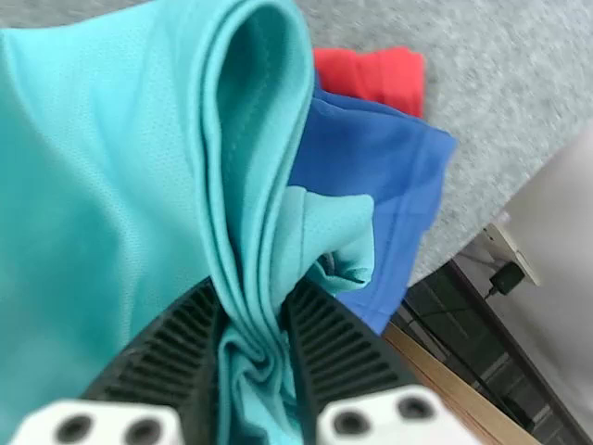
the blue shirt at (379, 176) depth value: 23.9 centimetres
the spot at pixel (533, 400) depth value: 139.2 centimetres
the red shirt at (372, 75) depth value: 23.9 centimetres
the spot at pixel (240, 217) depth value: 10.8 centimetres
